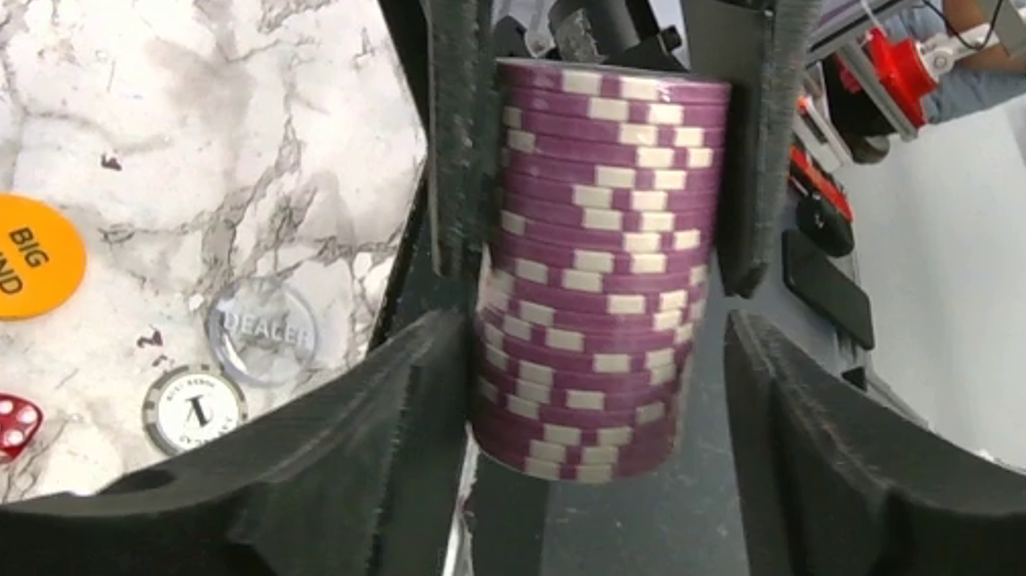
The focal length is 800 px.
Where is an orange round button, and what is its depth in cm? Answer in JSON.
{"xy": [17, 255], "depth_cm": 29.4}
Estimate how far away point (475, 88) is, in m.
0.12
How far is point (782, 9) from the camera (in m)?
0.12
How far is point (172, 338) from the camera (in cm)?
32.9
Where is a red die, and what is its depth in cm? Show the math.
Location: (3, 422)
Endpoints: (9, 395), (9, 461)
Size in pixels = 461 − 395 = 66 px
True size ≈ 2.1 cm
Depth = focal length × true size / size in pixels = 800 × 2.1 / 66 = 25.5 cm
